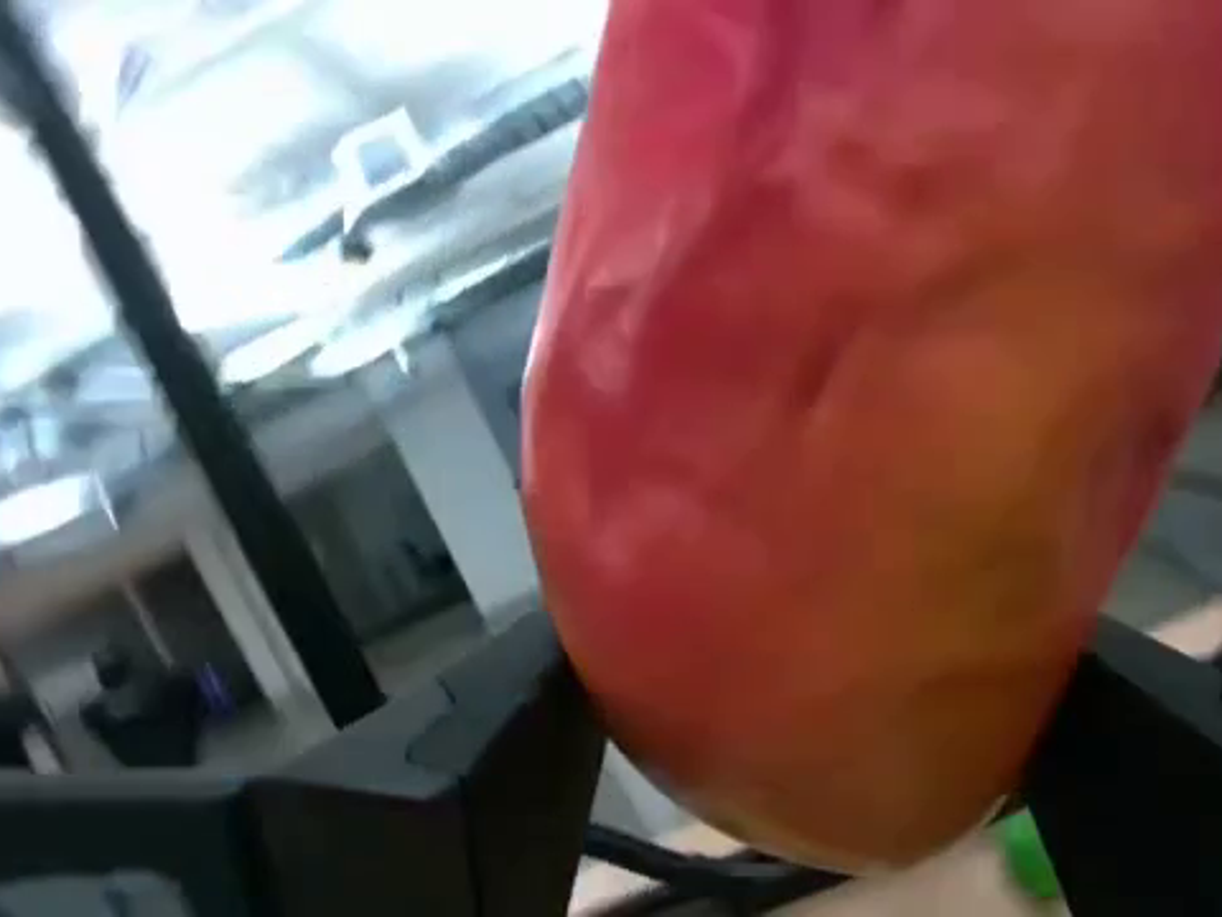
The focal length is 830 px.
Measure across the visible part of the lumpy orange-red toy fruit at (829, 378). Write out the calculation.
Real span ~ 5.1 cm
Edges: (543, 313), (1168, 457)
Span in pixels = sqrt((1168 - 543)**2 + (457 - 313)**2) = 641 px
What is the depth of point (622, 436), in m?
0.06
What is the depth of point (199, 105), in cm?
301.9
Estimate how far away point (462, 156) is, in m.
3.83
